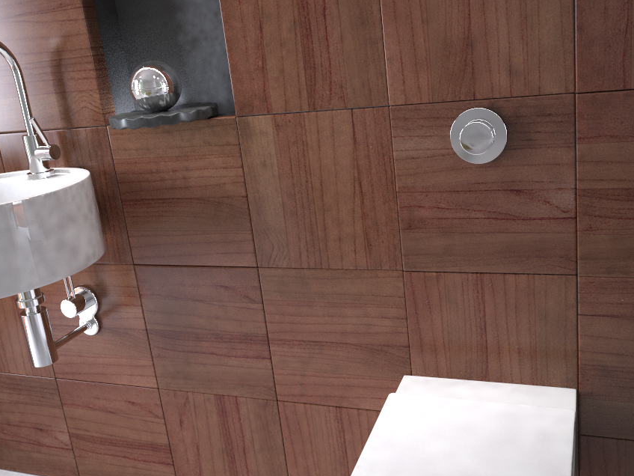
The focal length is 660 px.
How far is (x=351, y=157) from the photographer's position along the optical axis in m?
1.25

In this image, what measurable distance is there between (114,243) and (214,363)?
0.36 metres

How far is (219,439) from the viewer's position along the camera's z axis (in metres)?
1.59

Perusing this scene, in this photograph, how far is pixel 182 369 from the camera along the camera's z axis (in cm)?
157

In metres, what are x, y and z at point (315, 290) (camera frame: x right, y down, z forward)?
(0.00, 0.11, 1.37)

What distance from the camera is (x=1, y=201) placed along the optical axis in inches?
59.0

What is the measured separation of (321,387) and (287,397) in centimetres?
9

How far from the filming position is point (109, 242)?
1.53 m

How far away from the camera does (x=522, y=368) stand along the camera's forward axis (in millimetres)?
1252

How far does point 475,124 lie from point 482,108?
4cm

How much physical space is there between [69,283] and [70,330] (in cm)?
17

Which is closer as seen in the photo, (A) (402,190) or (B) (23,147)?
(A) (402,190)

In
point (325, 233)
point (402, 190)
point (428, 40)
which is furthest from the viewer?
point (325, 233)

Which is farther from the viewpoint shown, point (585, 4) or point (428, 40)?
point (428, 40)

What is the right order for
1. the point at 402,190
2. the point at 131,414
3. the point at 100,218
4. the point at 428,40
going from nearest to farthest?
the point at 428,40, the point at 402,190, the point at 100,218, the point at 131,414

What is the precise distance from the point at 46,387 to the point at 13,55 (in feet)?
2.81

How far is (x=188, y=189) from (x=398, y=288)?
49cm

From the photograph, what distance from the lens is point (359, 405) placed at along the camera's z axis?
142 centimetres

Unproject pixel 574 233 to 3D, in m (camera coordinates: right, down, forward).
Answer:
(0.45, -0.01, 1.14)

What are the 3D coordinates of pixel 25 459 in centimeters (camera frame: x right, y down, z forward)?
(-81, 62, 188)

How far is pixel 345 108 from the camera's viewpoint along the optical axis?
1235 mm

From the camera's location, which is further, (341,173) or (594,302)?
(341,173)

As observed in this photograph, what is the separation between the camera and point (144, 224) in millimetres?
1475
